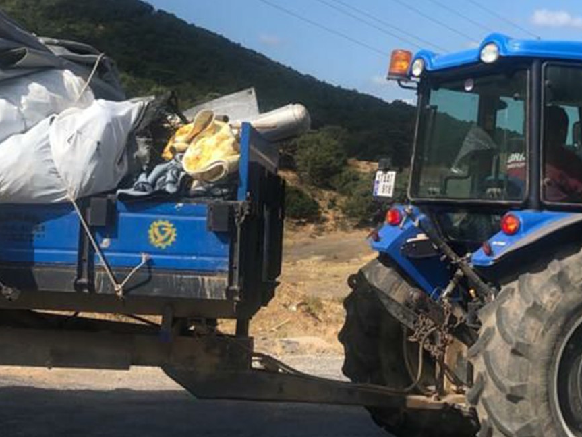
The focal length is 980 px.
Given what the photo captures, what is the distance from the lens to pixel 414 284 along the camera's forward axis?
6064 millimetres

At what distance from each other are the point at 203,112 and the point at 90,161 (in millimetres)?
751

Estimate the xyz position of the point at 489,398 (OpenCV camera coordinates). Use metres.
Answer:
(0.98, 0.88, 4.90)

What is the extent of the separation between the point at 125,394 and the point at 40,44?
138 inches

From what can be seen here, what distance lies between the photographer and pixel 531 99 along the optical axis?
541 centimetres

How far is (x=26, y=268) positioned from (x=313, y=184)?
24.9m

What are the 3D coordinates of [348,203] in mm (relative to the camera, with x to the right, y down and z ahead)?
(1627, -429, 27849)

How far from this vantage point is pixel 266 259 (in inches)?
222

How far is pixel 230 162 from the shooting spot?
5.14 m

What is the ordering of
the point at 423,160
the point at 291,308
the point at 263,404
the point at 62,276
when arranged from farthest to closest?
1. the point at 291,308
2. the point at 263,404
3. the point at 423,160
4. the point at 62,276

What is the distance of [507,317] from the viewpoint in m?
4.95

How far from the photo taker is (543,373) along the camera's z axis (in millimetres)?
4872

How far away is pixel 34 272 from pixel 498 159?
269 cm

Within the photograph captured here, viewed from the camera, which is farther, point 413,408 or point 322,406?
point 322,406

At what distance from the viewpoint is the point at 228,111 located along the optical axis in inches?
235

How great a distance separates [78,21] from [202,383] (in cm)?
4421

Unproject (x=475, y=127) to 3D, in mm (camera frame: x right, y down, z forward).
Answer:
(1126, -554, 5942)

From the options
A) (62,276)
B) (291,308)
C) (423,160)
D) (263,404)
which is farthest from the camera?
(291,308)

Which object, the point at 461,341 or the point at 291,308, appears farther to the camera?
the point at 291,308

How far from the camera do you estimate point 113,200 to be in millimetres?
5133

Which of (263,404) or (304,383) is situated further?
(263,404)

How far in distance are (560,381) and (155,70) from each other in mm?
37819

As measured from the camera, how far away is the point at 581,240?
5435 mm
